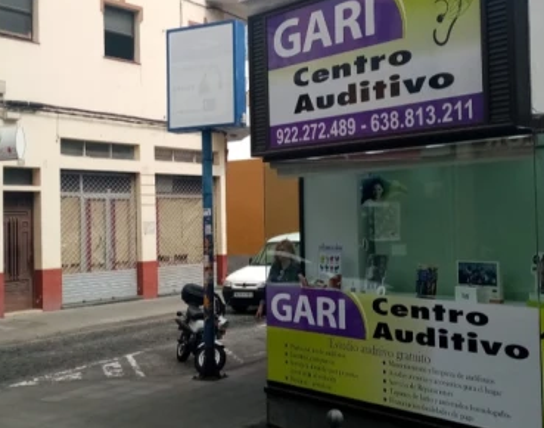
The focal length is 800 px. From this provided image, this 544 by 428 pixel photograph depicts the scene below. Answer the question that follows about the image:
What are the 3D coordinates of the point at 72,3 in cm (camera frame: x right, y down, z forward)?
(-487, -514, 1944)

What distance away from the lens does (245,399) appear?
9418mm

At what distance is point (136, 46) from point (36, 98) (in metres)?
4.02

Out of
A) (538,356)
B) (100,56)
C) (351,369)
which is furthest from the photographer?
(100,56)

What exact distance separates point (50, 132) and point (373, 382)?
1350 cm

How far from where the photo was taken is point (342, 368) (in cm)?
741

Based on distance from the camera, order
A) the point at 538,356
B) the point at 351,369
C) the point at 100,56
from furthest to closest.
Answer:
the point at 100,56 > the point at 351,369 > the point at 538,356

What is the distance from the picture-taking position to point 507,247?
22.3ft

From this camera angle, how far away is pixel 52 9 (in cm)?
1888

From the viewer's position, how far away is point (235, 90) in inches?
390

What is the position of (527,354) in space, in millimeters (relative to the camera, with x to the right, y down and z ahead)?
(1917, 1058, 6155)

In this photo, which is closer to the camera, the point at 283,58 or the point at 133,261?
the point at 283,58

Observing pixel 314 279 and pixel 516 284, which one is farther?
pixel 314 279

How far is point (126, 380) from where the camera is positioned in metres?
10.9

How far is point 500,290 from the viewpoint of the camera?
664 cm

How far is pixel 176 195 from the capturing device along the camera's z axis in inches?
904

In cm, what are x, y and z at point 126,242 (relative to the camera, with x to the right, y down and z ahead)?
(-388, 76, 2129)

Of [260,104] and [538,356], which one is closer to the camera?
[538,356]

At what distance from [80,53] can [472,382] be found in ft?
50.9

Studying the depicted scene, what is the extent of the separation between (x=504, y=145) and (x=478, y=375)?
1820mm

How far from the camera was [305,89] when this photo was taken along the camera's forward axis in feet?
25.0

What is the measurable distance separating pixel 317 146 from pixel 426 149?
3.64ft

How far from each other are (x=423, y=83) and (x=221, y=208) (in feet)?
59.9
